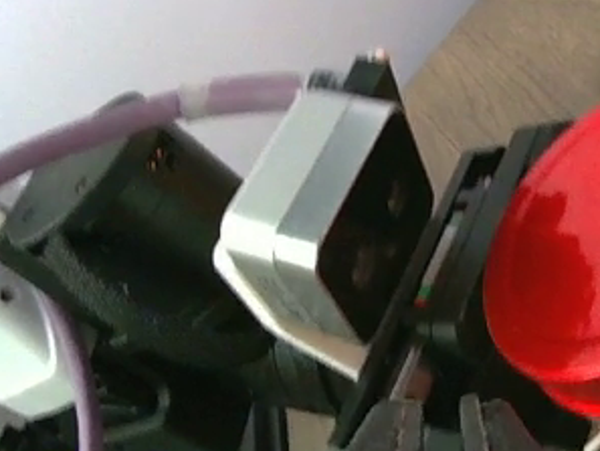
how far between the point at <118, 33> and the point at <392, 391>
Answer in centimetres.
52.0 centimetres
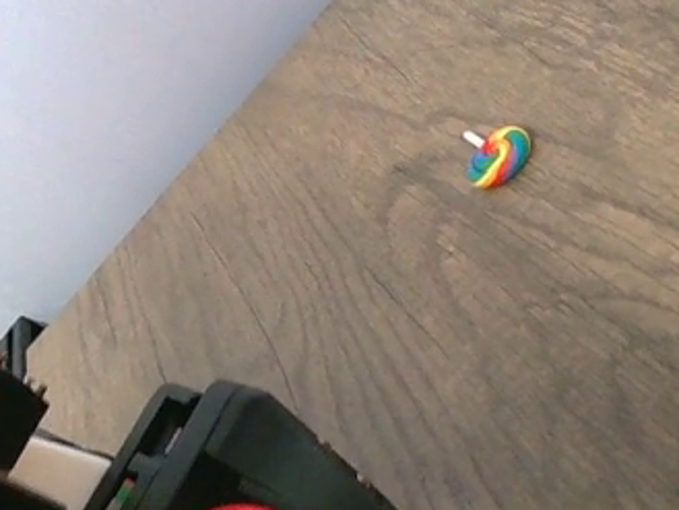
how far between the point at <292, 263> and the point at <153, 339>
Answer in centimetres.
11.0 centimetres
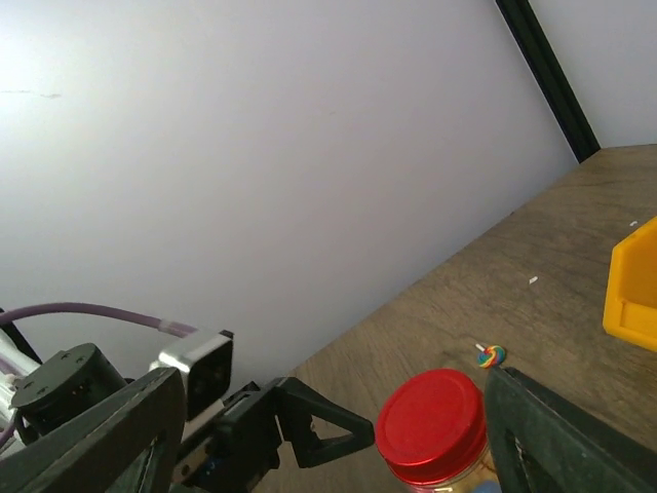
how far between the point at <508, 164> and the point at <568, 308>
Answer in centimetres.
38.7 centimetres
